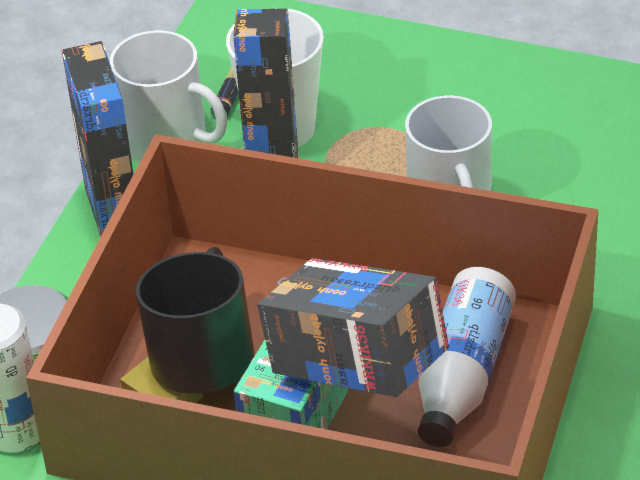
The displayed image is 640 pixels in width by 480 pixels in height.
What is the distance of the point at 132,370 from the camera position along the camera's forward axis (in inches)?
72.37

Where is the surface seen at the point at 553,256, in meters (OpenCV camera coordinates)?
(0.202, 0.014, 1.861)

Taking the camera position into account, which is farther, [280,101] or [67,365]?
[280,101]

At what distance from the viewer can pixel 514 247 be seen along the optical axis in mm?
1867

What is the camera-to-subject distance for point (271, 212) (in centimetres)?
192.7

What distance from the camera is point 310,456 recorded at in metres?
1.673

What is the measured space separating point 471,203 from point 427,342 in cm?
19.1

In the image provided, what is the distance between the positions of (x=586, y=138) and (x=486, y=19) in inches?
63.61

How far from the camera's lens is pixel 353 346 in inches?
65.87

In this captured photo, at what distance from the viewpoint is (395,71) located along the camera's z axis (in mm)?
2146

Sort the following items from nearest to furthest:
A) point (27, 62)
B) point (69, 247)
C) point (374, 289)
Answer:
point (374, 289) → point (69, 247) → point (27, 62)

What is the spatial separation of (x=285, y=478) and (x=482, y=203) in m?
0.309

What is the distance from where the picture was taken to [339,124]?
2.093 m

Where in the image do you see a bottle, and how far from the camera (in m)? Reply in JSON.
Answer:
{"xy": [467, 352], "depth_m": 1.793}

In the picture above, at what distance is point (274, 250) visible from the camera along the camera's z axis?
1961 millimetres

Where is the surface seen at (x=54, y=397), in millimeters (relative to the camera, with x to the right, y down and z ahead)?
(-212, 126, 1719)

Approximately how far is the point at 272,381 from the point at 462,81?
49.8cm

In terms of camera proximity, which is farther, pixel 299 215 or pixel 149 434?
pixel 299 215
